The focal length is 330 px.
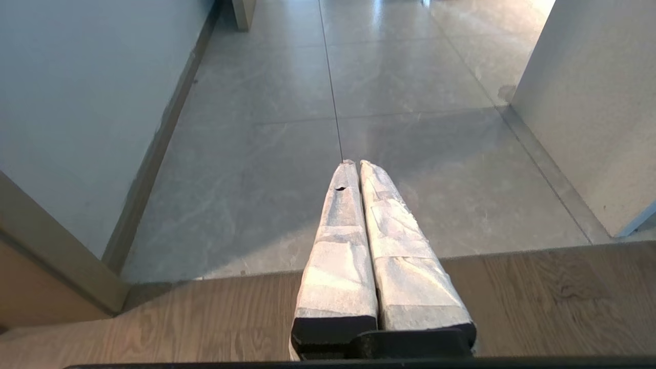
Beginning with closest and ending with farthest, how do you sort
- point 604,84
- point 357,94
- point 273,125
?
1. point 604,84
2. point 273,125
3. point 357,94

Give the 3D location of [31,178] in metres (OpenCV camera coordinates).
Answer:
(-0.538, -0.021, 0.606)

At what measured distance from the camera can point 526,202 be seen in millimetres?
943

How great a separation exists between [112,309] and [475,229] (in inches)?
35.32

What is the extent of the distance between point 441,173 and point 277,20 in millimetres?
1344

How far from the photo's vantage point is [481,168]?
1039 millimetres

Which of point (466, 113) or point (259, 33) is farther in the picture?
point (259, 33)

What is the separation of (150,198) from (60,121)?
0.347 metres

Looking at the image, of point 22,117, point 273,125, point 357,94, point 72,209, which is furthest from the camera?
point 357,94

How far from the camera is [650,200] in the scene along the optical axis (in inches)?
29.35

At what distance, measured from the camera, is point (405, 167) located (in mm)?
1048

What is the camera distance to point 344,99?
1306 millimetres

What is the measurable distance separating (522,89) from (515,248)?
0.642 m

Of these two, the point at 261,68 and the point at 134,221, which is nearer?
the point at 134,221

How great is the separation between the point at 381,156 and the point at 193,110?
0.737m

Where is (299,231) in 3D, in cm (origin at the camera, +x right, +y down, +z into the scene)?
(-7.5, 11.2, 89.8)

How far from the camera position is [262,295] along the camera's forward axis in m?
0.779

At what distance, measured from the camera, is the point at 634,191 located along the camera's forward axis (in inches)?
30.67

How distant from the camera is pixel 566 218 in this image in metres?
0.902

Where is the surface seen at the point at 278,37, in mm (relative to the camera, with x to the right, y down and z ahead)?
(-245, -772, 1693)

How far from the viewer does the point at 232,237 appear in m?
0.891

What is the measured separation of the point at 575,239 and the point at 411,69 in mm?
921

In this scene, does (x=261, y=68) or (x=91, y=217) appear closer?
(x=91, y=217)
